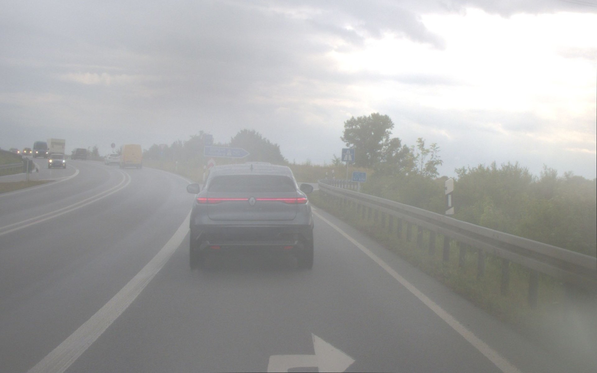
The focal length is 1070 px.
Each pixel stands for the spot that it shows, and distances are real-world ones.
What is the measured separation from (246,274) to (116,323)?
405 centimetres

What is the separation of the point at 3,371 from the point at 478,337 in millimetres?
4118

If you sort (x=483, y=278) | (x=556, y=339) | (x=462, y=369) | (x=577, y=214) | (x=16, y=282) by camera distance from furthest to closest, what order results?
1. (x=577, y=214)
2. (x=483, y=278)
3. (x=16, y=282)
4. (x=556, y=339)
5. (x=462, y=369)

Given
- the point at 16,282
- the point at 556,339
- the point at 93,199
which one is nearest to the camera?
the point at 556,339

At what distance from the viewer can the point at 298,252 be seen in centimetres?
1393

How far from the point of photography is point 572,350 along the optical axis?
9039mm

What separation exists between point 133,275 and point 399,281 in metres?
3.44

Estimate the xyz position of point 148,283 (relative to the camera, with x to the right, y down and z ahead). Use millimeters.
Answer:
(-1838, 1246, 13255)

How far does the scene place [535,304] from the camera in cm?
1191

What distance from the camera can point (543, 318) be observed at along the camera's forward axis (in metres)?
10.5

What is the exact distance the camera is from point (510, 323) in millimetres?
10483

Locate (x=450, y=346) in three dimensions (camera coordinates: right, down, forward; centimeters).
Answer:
(128, 135, 888)

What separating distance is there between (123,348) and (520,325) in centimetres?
393

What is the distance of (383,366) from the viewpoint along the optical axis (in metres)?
8.00

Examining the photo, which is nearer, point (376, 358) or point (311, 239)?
point (376, 358)

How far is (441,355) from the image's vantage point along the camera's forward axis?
8548 millimetres

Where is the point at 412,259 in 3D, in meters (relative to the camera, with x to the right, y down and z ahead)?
(1.84, 1.22, 16.91)

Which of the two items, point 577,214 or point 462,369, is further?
point 577,214

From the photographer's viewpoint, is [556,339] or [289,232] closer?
[556,339]

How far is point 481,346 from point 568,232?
748 cm

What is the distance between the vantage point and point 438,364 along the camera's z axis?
8142 mm

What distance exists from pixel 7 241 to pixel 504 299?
1080 cm

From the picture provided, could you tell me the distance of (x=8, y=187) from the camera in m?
49.5
